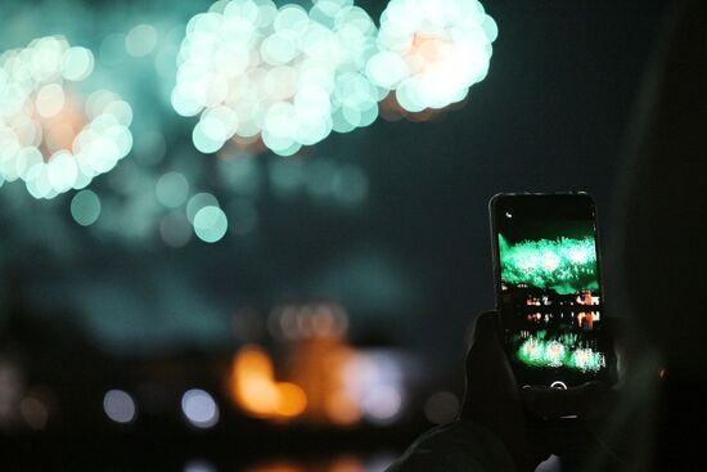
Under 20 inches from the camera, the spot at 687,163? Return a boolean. false
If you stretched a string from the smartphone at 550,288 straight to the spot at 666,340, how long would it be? roughly 9.9 inches
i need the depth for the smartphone About 44.3 inches.
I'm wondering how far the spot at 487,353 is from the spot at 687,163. Straight line: 8.8 inches.
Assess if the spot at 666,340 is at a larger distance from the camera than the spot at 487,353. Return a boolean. false
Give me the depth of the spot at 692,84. The depth is 34.6 inches.
